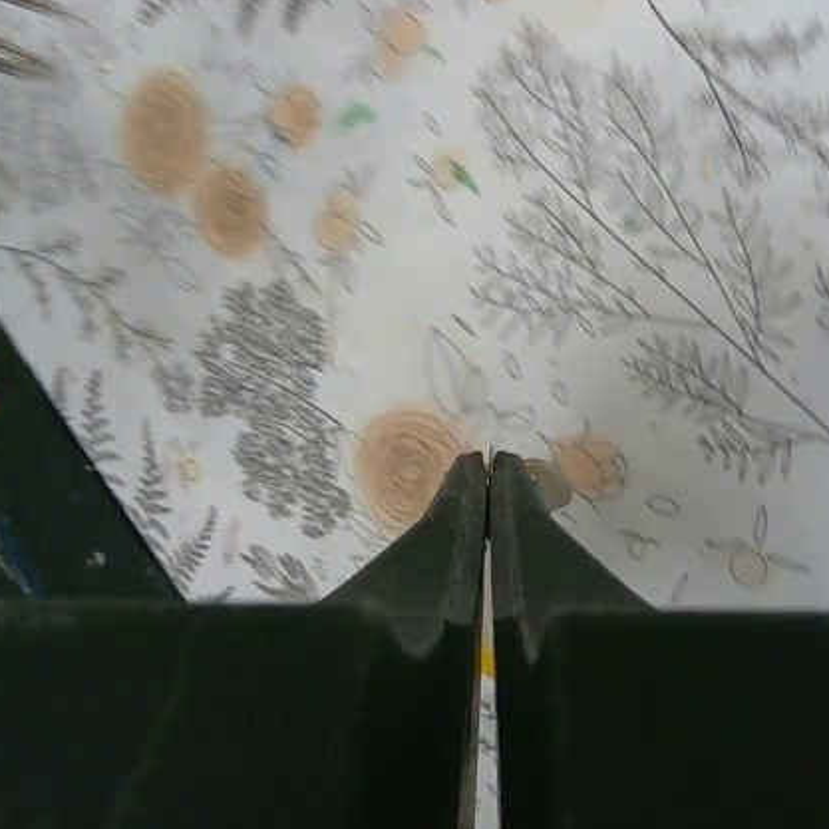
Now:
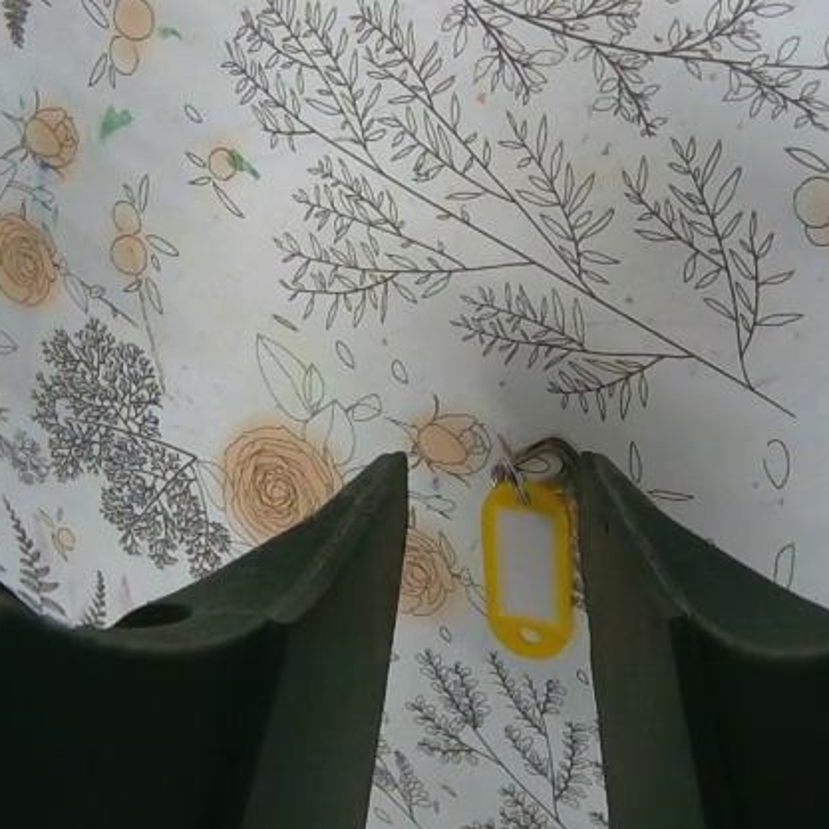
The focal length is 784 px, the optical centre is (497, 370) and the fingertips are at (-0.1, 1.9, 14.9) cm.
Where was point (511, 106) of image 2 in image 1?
[730, 186]
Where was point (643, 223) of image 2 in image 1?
[825, 315]
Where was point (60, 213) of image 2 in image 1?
[280, 181]
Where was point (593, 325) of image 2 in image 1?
[754, 393]
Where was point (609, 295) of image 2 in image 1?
[776, 370]
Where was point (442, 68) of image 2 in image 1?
[675, 140]
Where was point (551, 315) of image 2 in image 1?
[717, 375]
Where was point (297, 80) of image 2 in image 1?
[537, 118]
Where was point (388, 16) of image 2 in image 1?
[637, 84]
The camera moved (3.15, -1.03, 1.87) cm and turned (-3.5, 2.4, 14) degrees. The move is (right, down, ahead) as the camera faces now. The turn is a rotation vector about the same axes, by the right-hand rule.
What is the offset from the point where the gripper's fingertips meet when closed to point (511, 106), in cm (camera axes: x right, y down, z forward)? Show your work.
In image 1: (730, 186)
Lens distortion: small
With the camera's turn undone = (730, 186) rotated by (3.5, -2.4, -14) degrees = (641, 90)
Parallax in x = 641 - 511 = 130 px
Pixels from centre = 641 - 497 = 144 px
Depth = (focal length · move right - pixels from centre · move ahead) / parallax = (784 · 3.15 - 144 · 1.87) / 130 = (2469.6 - 269.28) / 130 = 2200.32 / 130 = 16.9 cm
Right of the camera = (x - centre x) · depth / focal length = (511 - 497) · 16.9 / 784 = 0.3 cm
Down from the camera = (y - centre y) · depth / focal length = (106 - 370) · 16.9 / 784 = -5.7 cm
Offset = (right, down, depth) - fingertips = (0.3, -5.7, 16.9) - (-0.1, 1.9, 14.9) = (0.4, -7.6, 2.0) cm
Between the fingers? no
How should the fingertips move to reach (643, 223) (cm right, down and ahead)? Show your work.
In image 1: (825, 315)
Lens distortion: small
With the camera's turn undone = (825, 315) rotated by (3.5, -2.4, -14) degrees = (762, 195)
Parallax in x = 762 - 643 = 119 px
Pixels from centre = 762 - 497 = 265 px
Depth = (focal length · move right - pixels from centre · move ahead) / parallax = (784 · 3.15 - 265 · 1.87) / 119 = (2469.6 - 495.55) / 119 = 1974.05 / 119 = 16.6 cm
Right of the camera = (x - centre x) · depth / focal length = (643 - 497) · 16.6 / 784 = 3.1 cm
Down from the camera = (y - centre y) · depth / focal length = (223 - 370) · 16.6 / 784 = -3.1 cm
Offset = (right, down, depth) - fingertips = (3.1, -3.1, 16.6) - (-0.1, 1.9, 14.9) = (3.2, -5.0, 1.7) cm
Between the fingers? no
